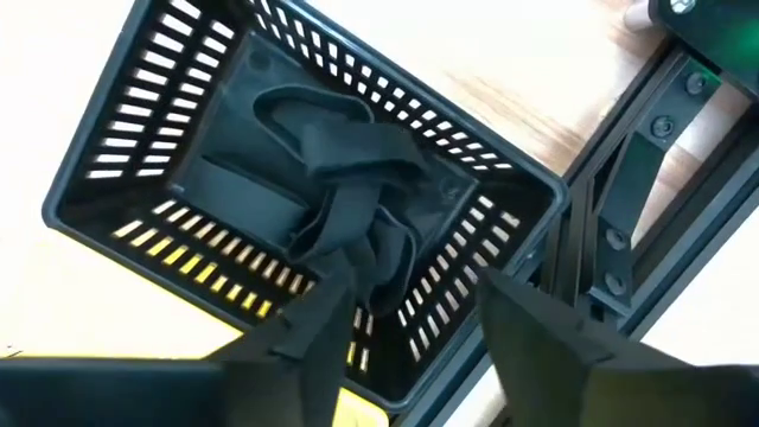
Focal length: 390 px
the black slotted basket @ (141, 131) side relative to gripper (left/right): left
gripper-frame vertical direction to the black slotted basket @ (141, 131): up
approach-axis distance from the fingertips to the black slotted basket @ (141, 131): 2.2 in
